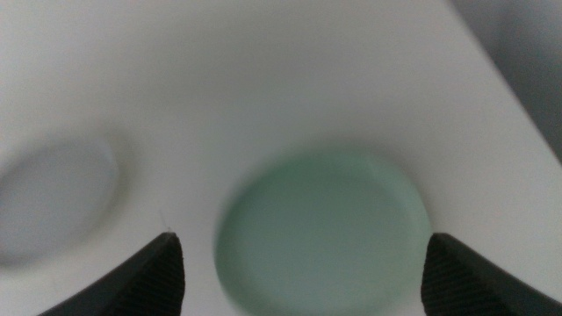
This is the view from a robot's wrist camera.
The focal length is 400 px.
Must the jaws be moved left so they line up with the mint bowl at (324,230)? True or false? False.
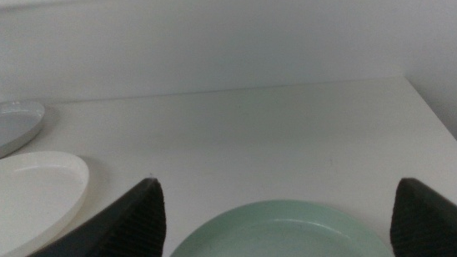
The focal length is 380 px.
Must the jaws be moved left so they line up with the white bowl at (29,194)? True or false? True.
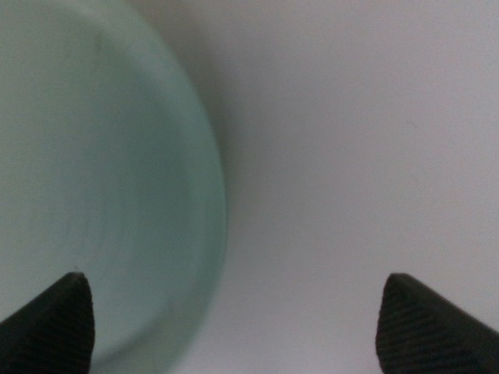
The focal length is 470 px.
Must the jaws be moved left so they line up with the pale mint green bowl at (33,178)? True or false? True.
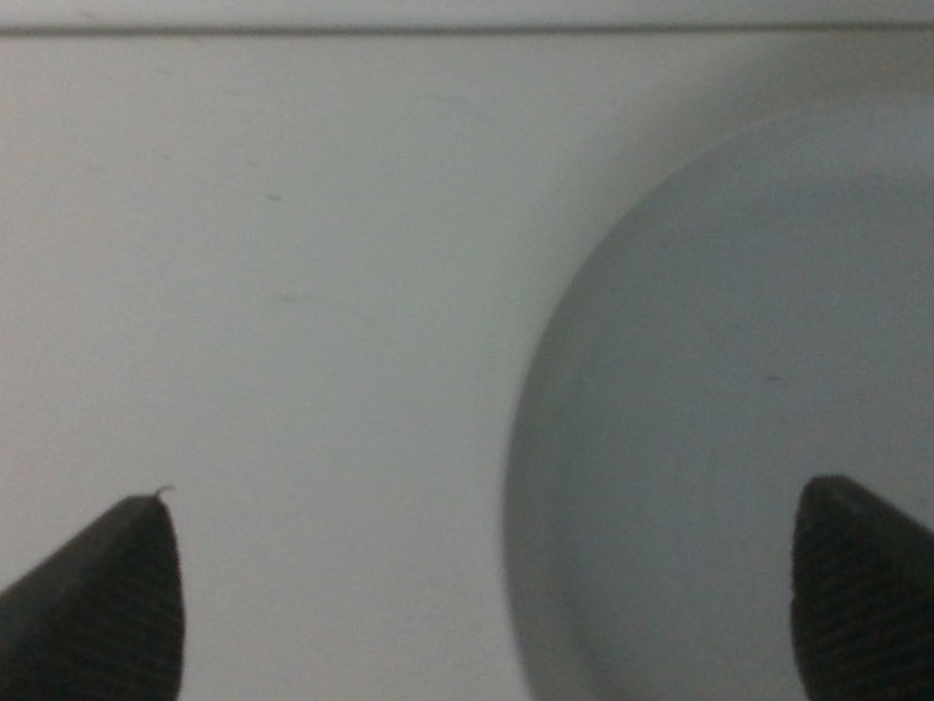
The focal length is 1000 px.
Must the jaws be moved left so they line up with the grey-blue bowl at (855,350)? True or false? False.
